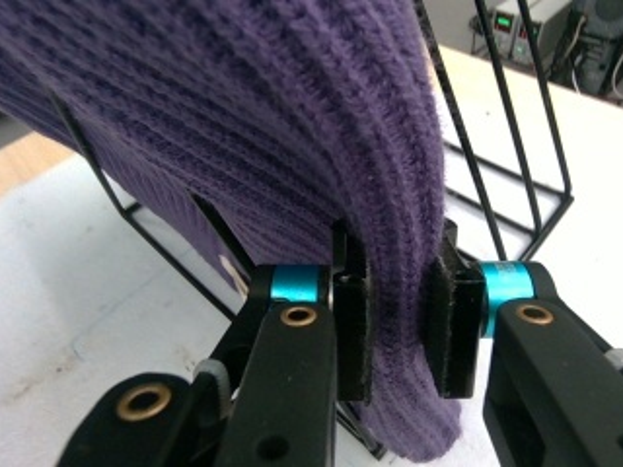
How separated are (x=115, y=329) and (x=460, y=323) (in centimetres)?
17.9

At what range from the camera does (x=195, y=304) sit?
211 mm

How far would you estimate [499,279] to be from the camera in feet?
0.262

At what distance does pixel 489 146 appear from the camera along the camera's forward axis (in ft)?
0.805

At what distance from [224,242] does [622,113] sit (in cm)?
28.6

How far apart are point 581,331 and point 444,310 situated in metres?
0.025

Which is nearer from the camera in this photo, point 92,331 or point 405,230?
point 405,230

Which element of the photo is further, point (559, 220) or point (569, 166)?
point (569, 166)

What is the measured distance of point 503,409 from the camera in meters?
0.068

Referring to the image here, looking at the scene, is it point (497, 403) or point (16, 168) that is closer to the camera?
point (497, 403)

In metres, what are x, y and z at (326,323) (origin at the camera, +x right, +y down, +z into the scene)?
(0.002, 0.014, 0.067)

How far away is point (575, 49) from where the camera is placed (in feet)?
3.798

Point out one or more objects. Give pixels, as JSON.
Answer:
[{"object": "black wire stand", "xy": [518, 146]}]

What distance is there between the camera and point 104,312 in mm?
216

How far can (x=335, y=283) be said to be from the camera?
0.083 meters

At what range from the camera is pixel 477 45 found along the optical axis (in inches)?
59.65

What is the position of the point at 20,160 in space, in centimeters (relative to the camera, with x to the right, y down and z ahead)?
(-21.7, -5.5, 33.4)

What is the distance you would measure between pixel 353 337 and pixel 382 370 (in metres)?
0.022
